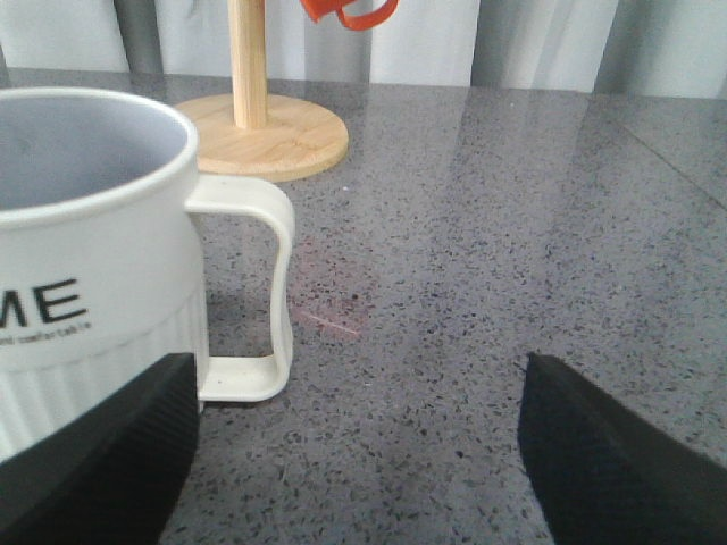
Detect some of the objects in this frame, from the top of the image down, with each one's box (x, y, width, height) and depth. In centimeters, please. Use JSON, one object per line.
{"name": "wooden mug holder", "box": [176, 0, 173, 182], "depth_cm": 37.5}
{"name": "white mug", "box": [0, 87, 294, 374], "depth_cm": 11.2}

